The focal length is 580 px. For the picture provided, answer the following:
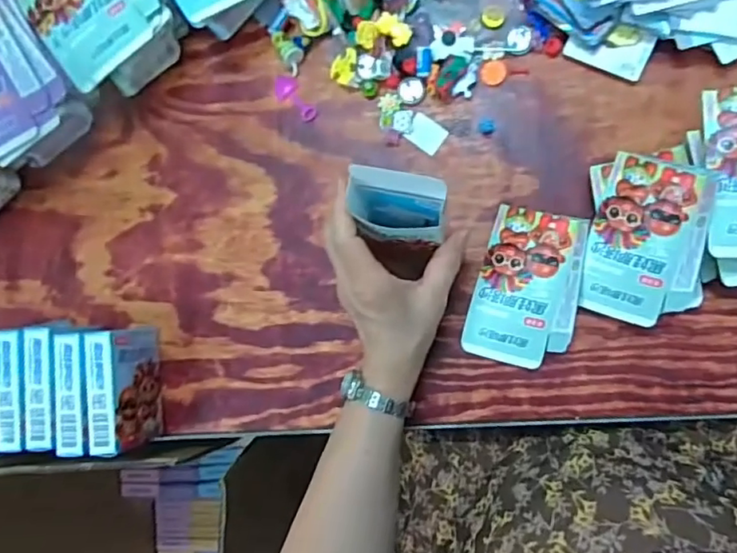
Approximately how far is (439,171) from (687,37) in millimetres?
216

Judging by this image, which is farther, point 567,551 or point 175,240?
point 175,240

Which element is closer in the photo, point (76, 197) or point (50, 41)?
point (50, 41)

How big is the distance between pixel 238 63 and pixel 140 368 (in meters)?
0.274

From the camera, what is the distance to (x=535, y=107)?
0.471 m

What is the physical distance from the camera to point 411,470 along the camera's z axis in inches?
20.25

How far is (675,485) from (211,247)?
408 mm

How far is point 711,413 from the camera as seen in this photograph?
1.408 ft

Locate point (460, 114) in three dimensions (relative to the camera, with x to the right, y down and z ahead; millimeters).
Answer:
(77, -135, 482)

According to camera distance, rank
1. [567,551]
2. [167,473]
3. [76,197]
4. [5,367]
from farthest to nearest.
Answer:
[167,473]
[76,197]
[5,367]
[567,551]

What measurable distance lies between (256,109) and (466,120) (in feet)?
0.601

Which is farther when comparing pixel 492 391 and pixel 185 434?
pixel 185 434

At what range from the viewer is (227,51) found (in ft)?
1.733

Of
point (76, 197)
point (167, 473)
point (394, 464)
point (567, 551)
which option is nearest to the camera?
point (567, 551)

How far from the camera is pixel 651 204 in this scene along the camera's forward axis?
388mm

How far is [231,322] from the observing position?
51.3cm

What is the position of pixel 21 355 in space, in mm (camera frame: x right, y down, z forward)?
(-267, 61, 475)

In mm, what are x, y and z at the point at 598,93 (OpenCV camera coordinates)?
(187, -149, 459)

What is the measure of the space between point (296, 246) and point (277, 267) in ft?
0.080

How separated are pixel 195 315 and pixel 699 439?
0.432 metres

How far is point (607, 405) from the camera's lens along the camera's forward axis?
44.4 cm

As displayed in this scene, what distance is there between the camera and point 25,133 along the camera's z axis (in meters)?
0.488

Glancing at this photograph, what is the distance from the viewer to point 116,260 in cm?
53.3
